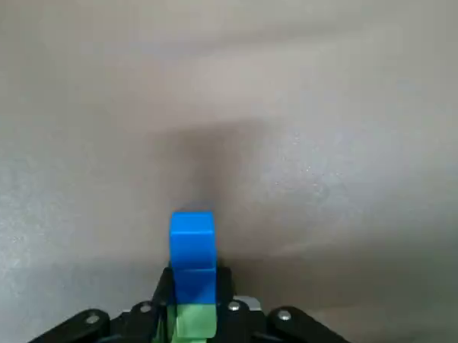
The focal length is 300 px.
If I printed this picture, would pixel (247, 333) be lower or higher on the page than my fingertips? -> lower
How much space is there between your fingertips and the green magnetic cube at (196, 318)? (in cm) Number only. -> 2.1
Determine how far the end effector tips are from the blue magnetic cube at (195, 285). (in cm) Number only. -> 1.9
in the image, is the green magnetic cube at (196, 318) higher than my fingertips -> no
